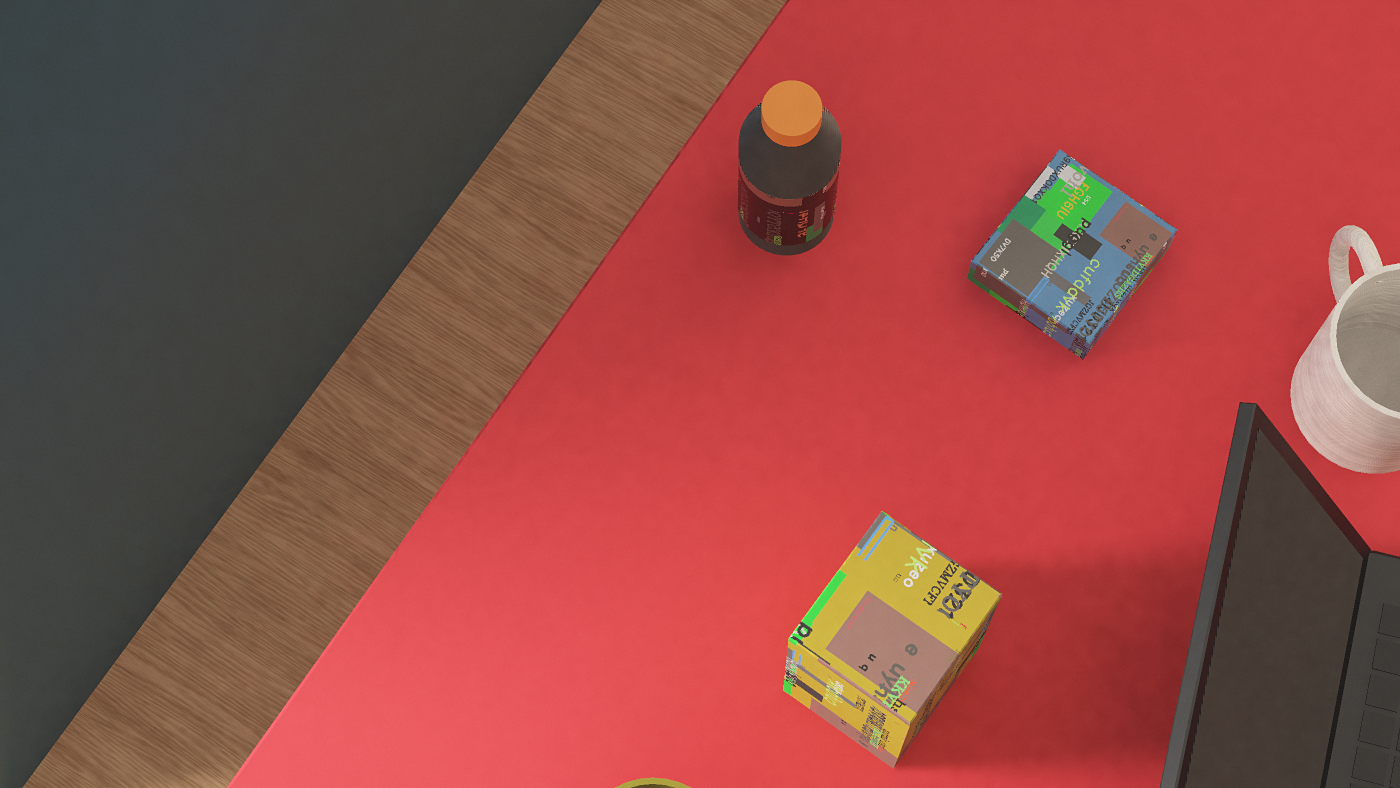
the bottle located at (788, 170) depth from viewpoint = 4.1 feet.
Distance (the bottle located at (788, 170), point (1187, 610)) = 1.0 feet.
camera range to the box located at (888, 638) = 3.8 feet.
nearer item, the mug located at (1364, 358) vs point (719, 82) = The mug located at (1364, 358).
